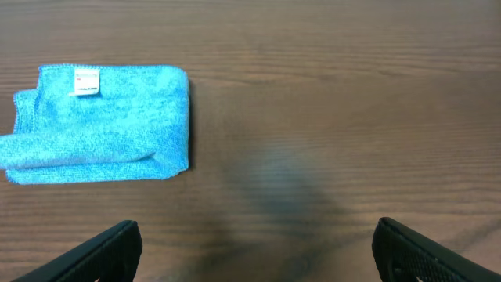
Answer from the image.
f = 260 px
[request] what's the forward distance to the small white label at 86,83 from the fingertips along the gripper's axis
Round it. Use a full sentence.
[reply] The small white label at 86,83 lies ahead of the gripper tips, along the gripper axis, by 17 centimeters.
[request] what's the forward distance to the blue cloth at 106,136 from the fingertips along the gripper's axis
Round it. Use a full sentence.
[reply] The blue cloth at 106,136 lies ahead of the gripper tips, along the gripper axis, by 12 centimeters.
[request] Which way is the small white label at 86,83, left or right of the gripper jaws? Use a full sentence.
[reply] The small white label at 86,83 lies to the gripper's left.
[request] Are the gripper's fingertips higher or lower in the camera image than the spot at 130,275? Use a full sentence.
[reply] The gripper's fingertips are higher in the camera image.
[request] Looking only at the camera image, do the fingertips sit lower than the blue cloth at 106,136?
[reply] Yes.
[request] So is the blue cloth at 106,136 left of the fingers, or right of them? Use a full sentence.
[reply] With respect to the fingers, the blue cloth at 106,136 is located on the left.
